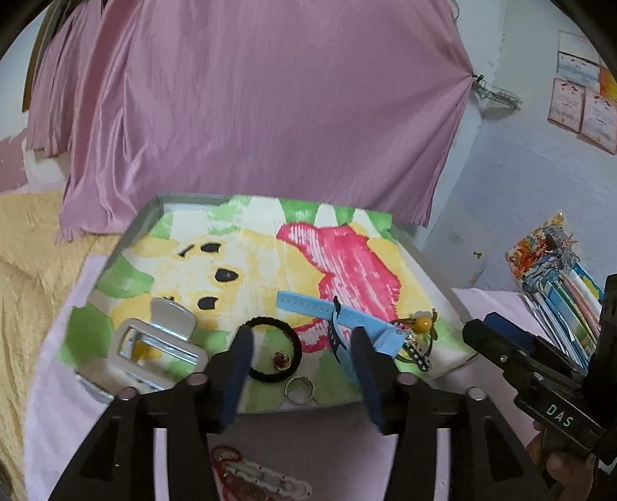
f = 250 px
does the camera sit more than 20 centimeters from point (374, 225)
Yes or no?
Yes
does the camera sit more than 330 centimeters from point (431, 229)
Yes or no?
No
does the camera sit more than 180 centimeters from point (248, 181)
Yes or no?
No
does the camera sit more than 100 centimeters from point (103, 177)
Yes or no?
No
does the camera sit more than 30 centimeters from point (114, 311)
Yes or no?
No
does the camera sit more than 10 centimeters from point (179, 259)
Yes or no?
Yes
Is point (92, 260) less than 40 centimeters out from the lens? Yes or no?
Yes
